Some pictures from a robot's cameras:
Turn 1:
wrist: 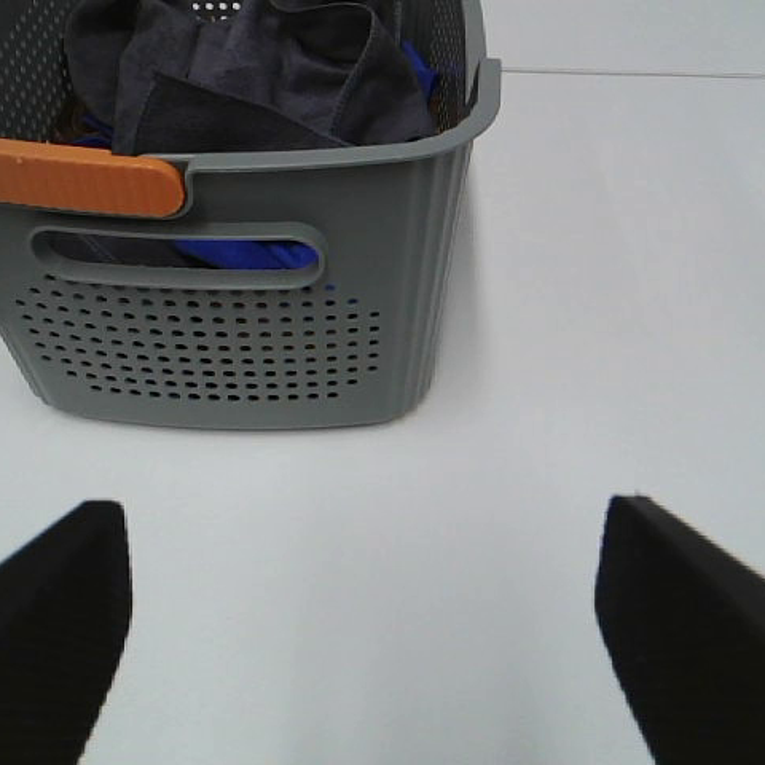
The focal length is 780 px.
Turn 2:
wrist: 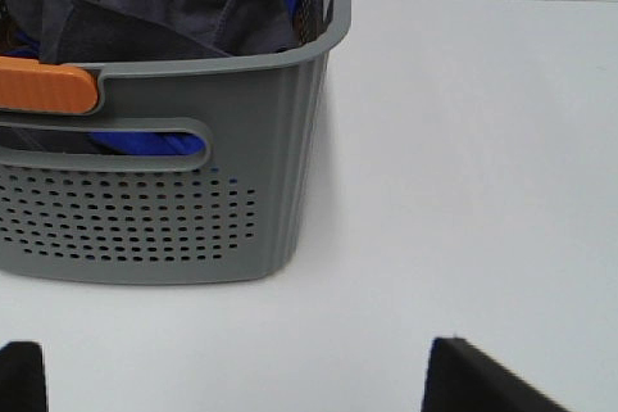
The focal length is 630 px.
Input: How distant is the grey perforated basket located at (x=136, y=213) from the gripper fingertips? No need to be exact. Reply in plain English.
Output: 26 centimeters.
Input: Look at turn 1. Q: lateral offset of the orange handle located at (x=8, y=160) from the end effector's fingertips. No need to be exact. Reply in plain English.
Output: For the orange handle located at (x=8, y=160): 12 centimeters to the left.
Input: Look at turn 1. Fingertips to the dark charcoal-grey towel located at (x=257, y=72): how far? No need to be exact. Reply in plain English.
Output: roughly 44 centimeters
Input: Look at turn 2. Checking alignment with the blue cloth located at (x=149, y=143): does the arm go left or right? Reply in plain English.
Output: The blue cloth located at (x=149, y=143)? left.
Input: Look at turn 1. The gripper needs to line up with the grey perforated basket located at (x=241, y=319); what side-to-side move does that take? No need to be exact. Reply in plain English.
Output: Looks like 5 centimeters to the left.
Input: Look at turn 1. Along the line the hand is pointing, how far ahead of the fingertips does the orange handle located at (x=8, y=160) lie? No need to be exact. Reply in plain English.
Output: Looks like 19 centimeters.
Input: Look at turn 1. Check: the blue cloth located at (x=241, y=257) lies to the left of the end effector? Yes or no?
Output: Yes
